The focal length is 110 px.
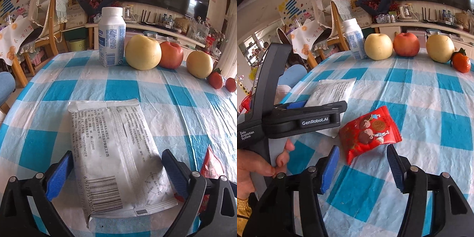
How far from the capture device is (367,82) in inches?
8.77

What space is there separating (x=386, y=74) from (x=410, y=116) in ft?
0.393

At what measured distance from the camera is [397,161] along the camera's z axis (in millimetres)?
83

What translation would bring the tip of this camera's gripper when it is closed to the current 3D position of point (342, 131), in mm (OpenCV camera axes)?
(-27, -20, 19)

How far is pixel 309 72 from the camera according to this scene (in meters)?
0.366

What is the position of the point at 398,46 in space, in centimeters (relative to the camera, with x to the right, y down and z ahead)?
(10.7, -18.7, 22.9)

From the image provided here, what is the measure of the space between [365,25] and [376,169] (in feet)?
5.037

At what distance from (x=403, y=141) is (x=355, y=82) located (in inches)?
6.40

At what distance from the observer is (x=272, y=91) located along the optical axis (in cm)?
8.8

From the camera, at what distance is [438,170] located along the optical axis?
0.089m

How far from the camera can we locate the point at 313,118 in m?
0.107

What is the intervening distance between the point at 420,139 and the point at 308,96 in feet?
0.857

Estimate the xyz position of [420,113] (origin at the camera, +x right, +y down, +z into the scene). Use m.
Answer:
(0.094, -0.008, 0.141)

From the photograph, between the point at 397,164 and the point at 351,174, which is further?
the point at 351,174

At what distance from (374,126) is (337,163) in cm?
6.9

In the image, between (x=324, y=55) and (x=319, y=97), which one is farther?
(x=324, y=55)

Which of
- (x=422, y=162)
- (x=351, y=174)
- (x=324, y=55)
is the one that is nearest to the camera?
(x=422, y=162)

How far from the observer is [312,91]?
0.276 metres

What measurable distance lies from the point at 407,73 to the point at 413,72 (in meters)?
0.014

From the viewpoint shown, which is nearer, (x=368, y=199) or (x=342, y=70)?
(x=368, y=199)

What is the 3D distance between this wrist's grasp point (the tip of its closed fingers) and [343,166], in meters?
0.034

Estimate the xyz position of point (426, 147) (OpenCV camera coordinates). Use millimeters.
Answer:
(85, 35, 110)

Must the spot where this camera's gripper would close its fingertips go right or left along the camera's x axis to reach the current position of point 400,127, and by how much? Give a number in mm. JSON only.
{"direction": "right", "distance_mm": 51}

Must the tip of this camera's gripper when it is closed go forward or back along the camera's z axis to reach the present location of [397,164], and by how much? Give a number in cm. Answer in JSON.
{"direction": "back", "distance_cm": 4.9}

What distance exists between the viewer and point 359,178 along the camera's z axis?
11.7 centimetres

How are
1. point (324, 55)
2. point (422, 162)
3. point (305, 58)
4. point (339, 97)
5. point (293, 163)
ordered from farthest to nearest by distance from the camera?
point (324, 55), point (305, 58), point (339, 97), point (293, 163), point (422, 162)

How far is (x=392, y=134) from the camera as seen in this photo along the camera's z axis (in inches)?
4.63
